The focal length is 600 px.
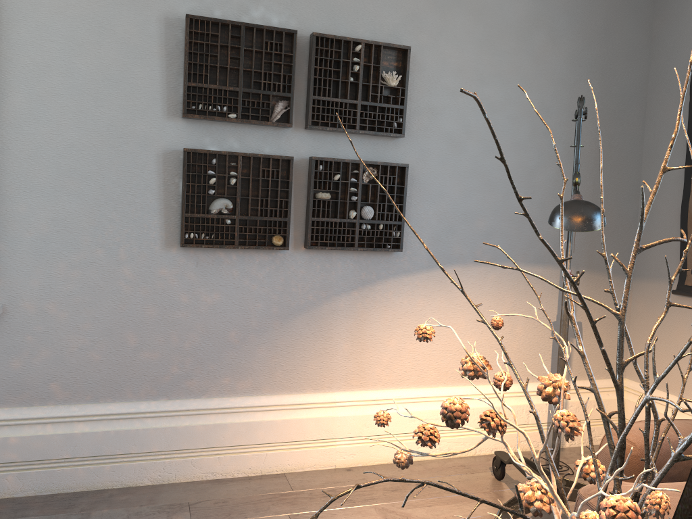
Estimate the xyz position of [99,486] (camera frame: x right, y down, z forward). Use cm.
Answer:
(-103, 96, 251)

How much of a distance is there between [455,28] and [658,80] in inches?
47.4

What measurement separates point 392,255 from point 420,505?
3.66 ft

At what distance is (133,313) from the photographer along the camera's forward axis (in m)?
2.54

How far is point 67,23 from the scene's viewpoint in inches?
93.8

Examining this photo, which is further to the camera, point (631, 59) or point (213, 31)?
point (631, 59)

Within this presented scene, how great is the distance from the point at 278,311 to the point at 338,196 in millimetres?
592

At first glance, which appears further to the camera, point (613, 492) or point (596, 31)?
point (596, 31)

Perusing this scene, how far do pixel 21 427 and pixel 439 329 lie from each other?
1.90 m

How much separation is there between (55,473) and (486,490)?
184cm

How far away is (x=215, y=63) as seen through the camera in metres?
2.55

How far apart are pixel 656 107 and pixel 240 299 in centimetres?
243

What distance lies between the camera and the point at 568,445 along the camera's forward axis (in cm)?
324

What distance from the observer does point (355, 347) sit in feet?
9.40

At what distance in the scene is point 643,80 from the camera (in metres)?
3.27

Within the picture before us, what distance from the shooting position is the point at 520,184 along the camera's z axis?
10.1 ft

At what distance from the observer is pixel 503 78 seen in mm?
3007

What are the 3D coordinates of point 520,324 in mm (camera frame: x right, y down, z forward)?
(913, 362, 3143)

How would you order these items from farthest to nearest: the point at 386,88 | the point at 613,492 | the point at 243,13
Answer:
the point at 386,88 → the point at 243,13 → the point at 613,492

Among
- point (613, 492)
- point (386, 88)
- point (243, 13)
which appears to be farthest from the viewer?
point (386, 88)

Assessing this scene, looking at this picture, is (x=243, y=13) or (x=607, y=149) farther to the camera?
(x=607, y=149)

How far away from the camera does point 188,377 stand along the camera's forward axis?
104 inches

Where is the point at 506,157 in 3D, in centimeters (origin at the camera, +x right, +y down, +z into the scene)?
(82, -50, 304)
